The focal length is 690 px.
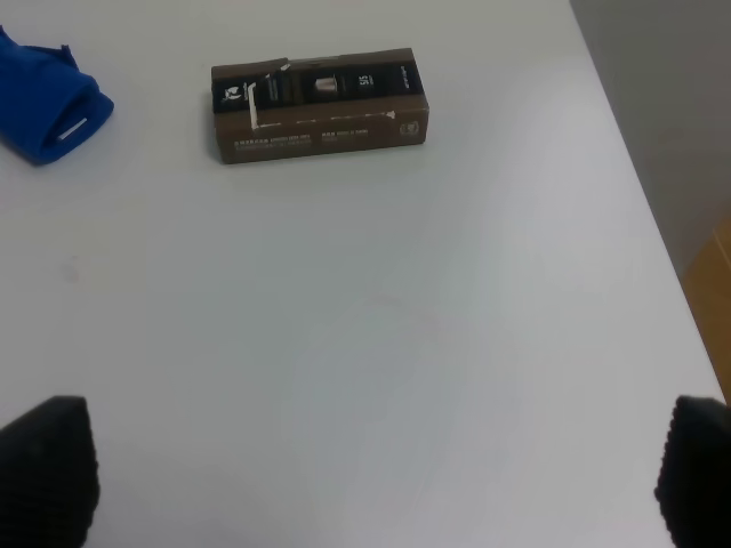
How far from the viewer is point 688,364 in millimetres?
402

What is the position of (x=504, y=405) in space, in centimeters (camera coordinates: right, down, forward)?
(8.0, 7.2, 38.9)

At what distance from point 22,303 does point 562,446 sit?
1.088ft

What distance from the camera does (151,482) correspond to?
14.37 inches

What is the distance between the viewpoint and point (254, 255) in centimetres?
44.9

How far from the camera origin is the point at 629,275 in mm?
439

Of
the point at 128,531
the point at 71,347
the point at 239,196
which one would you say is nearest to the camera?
the point at 128,531

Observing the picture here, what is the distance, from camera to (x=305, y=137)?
0.477 meters

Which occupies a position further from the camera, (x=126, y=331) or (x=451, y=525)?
(x=126, y=331)

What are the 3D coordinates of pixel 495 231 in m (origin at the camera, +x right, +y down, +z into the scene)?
(0.088, -0.032, 0.461)

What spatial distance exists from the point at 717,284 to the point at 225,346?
3.804 ft

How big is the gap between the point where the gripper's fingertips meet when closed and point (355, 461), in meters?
0.260

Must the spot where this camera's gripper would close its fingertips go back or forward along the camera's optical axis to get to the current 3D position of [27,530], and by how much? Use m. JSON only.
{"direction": "back", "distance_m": 0.023}

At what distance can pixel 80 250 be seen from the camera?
452 mm

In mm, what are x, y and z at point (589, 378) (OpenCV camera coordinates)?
(130, 58, 398)

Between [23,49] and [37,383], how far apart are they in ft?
0.788

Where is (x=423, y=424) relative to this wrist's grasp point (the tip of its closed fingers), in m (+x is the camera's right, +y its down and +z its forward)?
(0.029, 0.050, 0.263)

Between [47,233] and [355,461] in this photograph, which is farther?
[47,233]

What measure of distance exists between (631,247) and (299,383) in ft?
0.762

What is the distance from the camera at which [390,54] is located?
0.500 meters

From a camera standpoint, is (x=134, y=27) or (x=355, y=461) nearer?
(x=355, y=461)

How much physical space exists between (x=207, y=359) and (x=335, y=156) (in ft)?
0.587

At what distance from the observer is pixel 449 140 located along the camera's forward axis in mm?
508

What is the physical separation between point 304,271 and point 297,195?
2.53 inches

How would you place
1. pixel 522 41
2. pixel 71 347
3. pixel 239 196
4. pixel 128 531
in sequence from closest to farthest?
pixel 128 531, pixel 71 347, pixel 239 196, pixel 522 41

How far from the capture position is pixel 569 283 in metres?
0.436

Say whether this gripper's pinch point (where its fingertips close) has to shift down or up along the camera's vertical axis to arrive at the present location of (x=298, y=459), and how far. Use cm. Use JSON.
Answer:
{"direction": "down", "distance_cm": 6.7}
